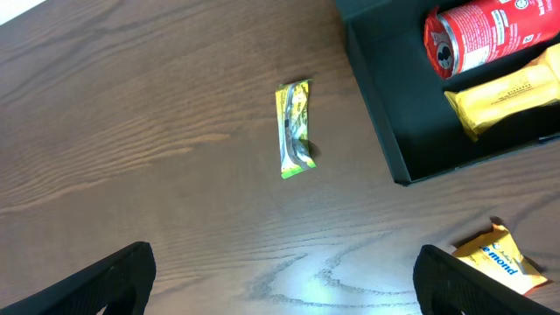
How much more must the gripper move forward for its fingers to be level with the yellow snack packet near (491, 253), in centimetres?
The yellow snack packet near (491, 253) lies ahead of the gripper tips, along the gripper axis, by 15.2 centimetres.
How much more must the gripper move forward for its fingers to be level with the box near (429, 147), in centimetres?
The box near (429, 147) lies ahead of the gripper tips, along the gripper axis, by 23.8 centimetres.
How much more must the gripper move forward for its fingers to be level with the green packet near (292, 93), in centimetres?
The green packet near (292, 93) lies ahead of the gripper tips, along the gripper axis, by 27.9 centimetres.
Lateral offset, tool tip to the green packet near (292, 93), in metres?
To be in line with the green packet near (292, 93), the fingertips should slide 0.013 metres right.
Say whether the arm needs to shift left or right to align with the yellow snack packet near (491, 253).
For alignment with the yellow snack packet near (491, 253), the direction of travel is right.
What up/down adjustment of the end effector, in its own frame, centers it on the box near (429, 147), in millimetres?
For the arm to point straight at the box near (429, 147), its up/down shift in the gripper's frame is 65 millimetres down.
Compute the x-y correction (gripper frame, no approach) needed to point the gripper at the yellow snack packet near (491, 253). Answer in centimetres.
The sideways and vertical offset from the gripper's axis to the yellow snack packet near (491, 253) is 22.1 centimetres right and 15.0 centimetres down.
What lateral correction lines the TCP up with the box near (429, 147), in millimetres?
Compared with the fingertips, the box near (429, 147) sits off to the side by 175 millimetres right.
